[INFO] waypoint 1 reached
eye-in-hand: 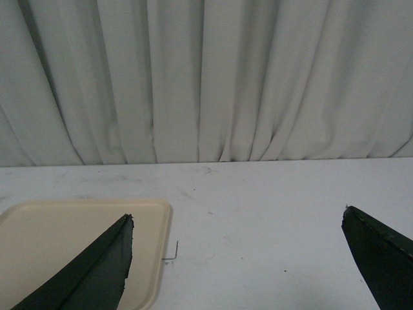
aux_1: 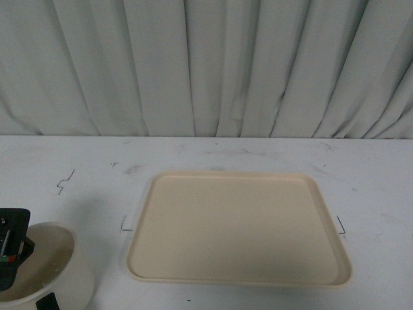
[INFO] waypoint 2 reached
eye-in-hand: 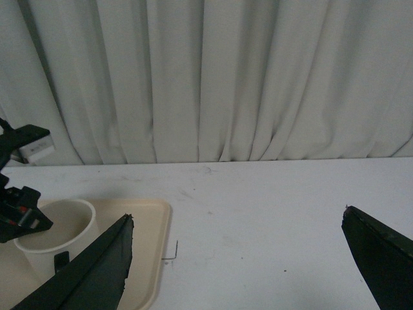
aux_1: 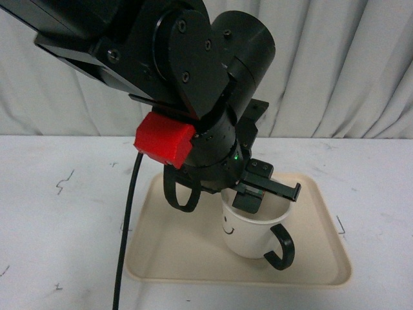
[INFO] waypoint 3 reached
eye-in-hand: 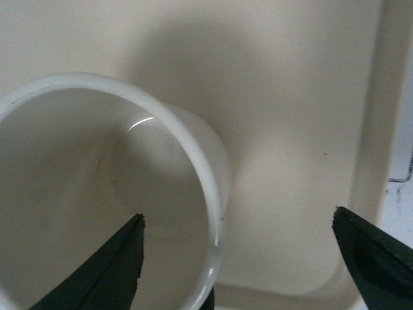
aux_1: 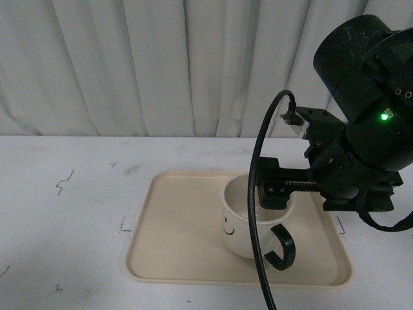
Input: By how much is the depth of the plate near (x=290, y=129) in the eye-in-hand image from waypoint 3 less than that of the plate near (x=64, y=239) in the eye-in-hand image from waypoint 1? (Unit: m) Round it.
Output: 0.27 meters
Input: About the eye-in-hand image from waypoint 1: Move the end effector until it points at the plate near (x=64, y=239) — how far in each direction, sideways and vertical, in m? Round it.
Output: 0.24 meters left and 0.26 meters down
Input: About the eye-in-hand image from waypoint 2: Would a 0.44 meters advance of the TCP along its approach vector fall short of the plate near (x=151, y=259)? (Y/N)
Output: N
